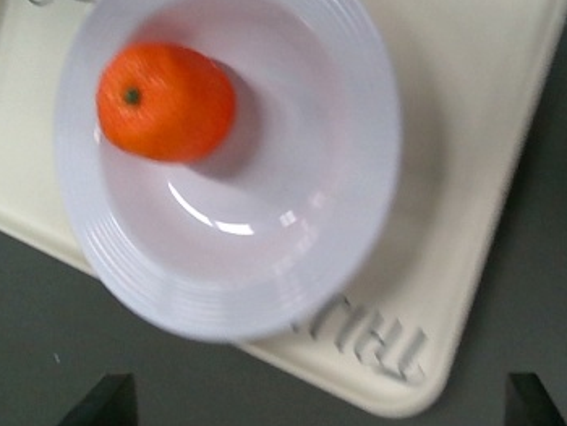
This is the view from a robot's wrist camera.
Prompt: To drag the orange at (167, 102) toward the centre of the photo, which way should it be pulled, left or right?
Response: right

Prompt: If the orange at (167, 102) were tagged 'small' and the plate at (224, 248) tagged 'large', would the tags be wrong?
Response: no

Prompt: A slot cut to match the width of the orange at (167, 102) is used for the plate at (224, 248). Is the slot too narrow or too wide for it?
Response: too narrow

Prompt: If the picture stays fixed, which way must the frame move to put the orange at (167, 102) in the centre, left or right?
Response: left

